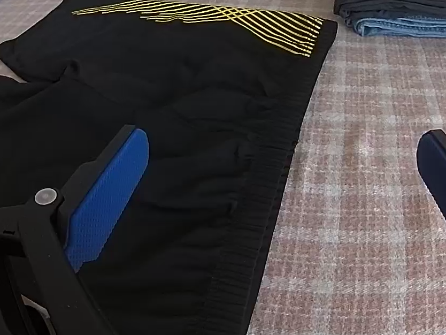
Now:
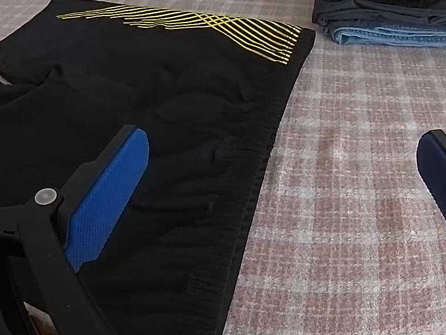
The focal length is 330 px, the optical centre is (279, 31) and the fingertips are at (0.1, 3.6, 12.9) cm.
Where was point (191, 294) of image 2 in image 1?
[212, 296]
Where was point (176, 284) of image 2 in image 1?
[197, 285]
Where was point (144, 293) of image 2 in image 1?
[163, 296]
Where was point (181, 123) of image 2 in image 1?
[200, 120]
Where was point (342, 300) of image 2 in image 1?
[368, 301]
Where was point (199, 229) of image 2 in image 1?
[220, 229]
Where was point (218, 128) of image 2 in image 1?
[239, 125]
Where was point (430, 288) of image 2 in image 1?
out of view
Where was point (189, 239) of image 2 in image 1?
[210, 240]
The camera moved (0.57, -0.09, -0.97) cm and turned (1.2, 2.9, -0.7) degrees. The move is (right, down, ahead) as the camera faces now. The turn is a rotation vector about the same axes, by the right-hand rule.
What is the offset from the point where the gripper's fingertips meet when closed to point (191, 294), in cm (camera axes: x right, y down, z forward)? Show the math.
In image 1: (212, 296)
Lens distortion: too large to triangulate
Depth ≈ 15.6 cm
Right of the camera ≈ -5.7 cm
Down from the camera ≈ 16.9 cm
Offset = (right, down, depth) - fingertips = (-5.7, 16.9, 15.6) - (0.1, 3.6, 12.9) = (-5.8, 13.3, 2.7) cm
Would the fingertips close on that exact spot? no
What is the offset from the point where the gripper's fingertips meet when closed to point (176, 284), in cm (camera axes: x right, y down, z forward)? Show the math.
In image 1: (197, 285)
Lens distortion: too large to triangulate
Depth ≈ 16.1 cm
Right of the camera ≈ -6.8 cm
Down from the camera ≈ 16.6 cm
Offset = (right, down, depth) - fingertips = (-6.8, 16.6, 16.1) - (0.1, 3.6, 12.9) = (-6.9, 13.0, 3.2) cm
Would the fingertips close on that exact spot? no
